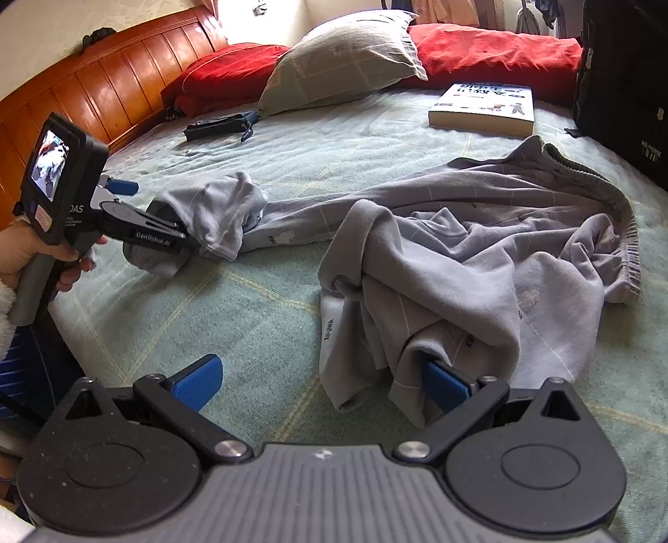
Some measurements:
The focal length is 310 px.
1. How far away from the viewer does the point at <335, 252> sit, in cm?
16.4
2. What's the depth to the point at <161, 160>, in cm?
65.6
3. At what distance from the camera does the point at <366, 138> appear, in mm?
455
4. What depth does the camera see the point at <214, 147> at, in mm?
600
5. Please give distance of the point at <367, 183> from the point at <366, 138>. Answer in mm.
161
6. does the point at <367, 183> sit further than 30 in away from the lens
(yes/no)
No.
